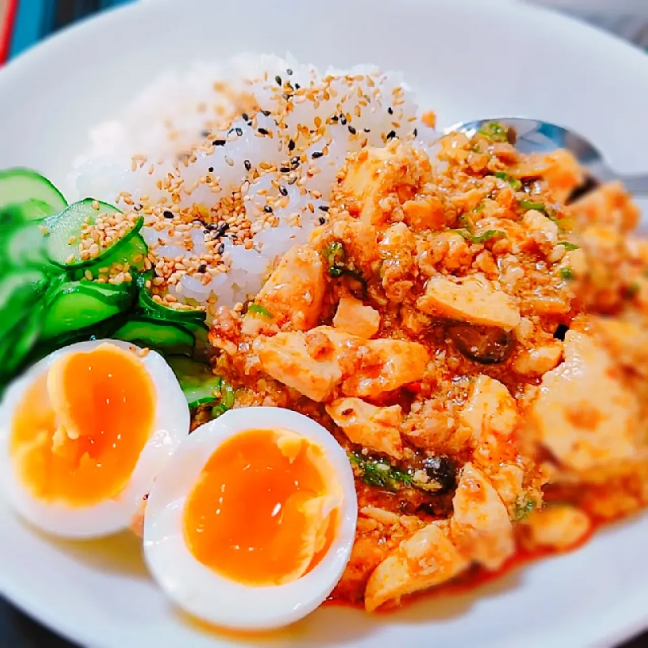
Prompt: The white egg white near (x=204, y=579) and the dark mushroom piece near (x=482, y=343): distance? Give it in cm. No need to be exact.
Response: ~8 cm

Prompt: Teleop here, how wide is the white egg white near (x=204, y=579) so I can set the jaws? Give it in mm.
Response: That'd be about 45 mm.

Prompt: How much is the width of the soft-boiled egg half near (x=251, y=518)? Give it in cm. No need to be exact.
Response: I'd say 5 cm.

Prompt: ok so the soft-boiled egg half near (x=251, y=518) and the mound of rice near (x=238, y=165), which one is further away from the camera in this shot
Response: I'd go with the mound of rice.

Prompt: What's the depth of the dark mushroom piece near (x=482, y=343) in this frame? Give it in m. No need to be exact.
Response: 0.24 m or so.

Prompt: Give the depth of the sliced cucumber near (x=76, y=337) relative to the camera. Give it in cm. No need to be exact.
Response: It's about 24 cm away.

